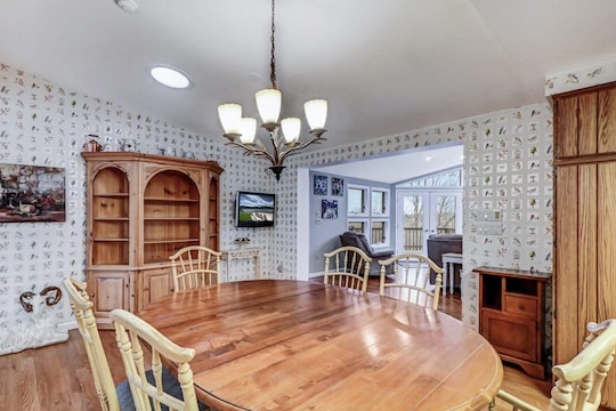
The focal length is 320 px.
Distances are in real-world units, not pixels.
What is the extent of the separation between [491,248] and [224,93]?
3190 mm

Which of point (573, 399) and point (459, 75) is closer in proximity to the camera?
point (573, 399)

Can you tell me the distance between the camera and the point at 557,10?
192cm

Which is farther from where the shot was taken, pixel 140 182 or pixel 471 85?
pixel 140 182

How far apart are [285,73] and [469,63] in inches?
60.0

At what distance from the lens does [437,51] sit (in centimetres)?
251

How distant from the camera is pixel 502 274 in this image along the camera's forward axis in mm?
2923

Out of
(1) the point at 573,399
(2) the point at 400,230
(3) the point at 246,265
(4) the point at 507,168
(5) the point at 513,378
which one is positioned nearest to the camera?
(1) the point at 573,399

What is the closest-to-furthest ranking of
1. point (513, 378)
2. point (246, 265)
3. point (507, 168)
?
point (513, 378) → point (507, 168) → point (246, 265)

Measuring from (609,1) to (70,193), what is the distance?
478 centimetres

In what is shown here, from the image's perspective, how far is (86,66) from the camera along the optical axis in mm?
3073

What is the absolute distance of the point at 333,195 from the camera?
6.93 metres

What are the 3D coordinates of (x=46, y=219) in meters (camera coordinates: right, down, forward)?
(-2.88, 0.16, 3.29)

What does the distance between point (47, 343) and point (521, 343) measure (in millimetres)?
4496

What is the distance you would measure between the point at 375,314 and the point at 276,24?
213 centimetres

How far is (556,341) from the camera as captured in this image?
2.36 metres

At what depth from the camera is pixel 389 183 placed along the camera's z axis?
349 inches

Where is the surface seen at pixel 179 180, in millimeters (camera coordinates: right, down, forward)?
(-1836, -347, 4399)

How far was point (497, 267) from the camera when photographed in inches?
125

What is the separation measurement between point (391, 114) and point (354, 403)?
3.14 m

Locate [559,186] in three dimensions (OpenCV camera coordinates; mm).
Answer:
(1765, -130, 2361)

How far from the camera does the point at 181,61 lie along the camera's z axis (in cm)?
292

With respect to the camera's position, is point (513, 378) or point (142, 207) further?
point (142, 207)
